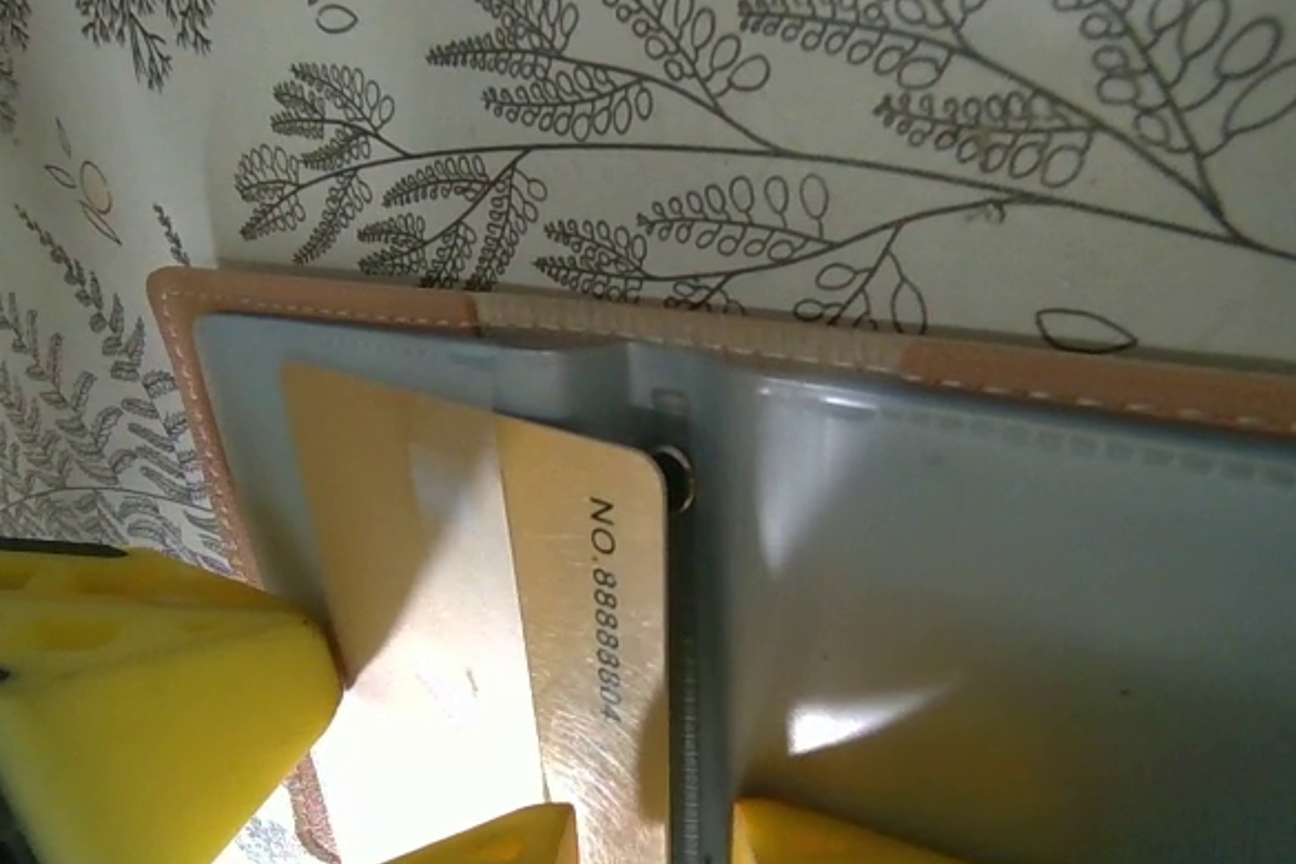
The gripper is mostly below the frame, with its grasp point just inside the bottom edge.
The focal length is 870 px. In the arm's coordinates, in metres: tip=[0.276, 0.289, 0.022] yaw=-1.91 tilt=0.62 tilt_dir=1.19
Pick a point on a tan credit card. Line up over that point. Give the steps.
Tan credit card: at (492, 548)
Where the gripper would land: (661, 836)
Error right in the picture: about -0.020 m
Error up in the picture: about 0.030 m
Picture right, in the arm's axes = (cos(yaw), sin(yaw)) = (cos(-1.91), sin(-1.91)) = (-0.333, -0.943)
Picture up, in the arm's axes = (-sin(yaw), cos(yaw)) = (0.943, -0.333)
Move = error right * picture right + error up * picture up = -0.020 * (-0.333, -0.943) + 0.030 * (0.943, -0.333) = (0.035, 0.009) m
Target = tip + move = (0.276, 0.289) + (0.035, 0.009) = (0.311, 0.298) m
Distance to move = sqrt(0.035^2 + 0.009^2) = 0.036 m
Already lined up (within 0.02 m)? 0.036 >= 0.02, so no
